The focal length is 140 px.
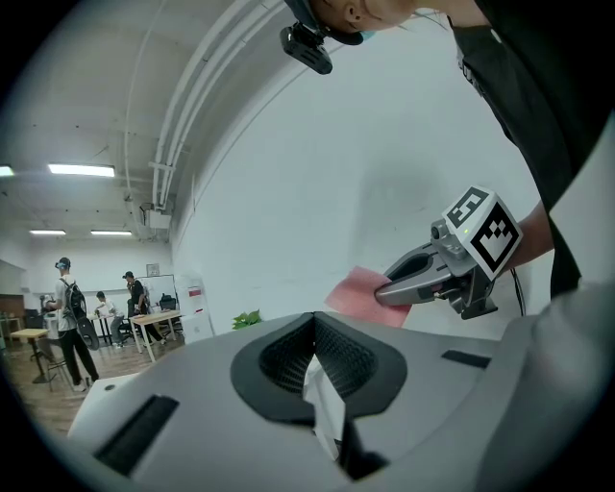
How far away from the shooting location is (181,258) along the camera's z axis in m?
2.347

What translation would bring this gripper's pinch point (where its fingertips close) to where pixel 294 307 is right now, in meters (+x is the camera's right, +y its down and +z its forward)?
(-0.070, 0.213, 0.457)

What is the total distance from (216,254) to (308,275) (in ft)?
3.026

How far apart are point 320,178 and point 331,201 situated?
100 millimetres

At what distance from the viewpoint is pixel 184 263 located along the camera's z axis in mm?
2134

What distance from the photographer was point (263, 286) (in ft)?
2.247

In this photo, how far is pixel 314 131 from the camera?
50.1cm

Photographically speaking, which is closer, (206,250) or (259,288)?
(259,288)

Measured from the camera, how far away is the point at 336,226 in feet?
1.505

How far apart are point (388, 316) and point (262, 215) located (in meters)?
0.657

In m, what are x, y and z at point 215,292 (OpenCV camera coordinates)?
(-0.830, 0.443, 1.118)

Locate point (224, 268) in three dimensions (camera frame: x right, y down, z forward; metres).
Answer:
(-0.626, 0.192, 0.970)

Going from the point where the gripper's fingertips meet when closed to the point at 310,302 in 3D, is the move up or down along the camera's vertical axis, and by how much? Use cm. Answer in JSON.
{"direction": "down", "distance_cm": 17.0}

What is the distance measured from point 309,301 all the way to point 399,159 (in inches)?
21.71

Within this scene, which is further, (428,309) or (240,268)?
(240,268)

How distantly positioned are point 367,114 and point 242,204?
762 mm

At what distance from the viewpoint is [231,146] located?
3.163 feet

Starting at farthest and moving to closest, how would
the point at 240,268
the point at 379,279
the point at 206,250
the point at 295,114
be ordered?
the point at 206,250
the point at 240,268
the point at 295,114
the point at 379,279

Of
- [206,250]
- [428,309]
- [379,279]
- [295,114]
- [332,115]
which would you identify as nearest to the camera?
[379,279]

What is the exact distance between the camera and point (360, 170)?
406 mm

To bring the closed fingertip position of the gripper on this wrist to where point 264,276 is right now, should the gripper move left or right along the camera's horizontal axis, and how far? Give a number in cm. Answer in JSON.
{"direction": "left", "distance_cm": 22.6}

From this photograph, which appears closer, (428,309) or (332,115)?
(428,309)

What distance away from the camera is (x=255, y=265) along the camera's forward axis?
725mm

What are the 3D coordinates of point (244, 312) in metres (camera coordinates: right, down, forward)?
(-0.406, 0.440, 0.812)

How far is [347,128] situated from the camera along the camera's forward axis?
421mm

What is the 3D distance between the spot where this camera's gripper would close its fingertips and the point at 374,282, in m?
0.106

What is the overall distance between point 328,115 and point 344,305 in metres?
0.648
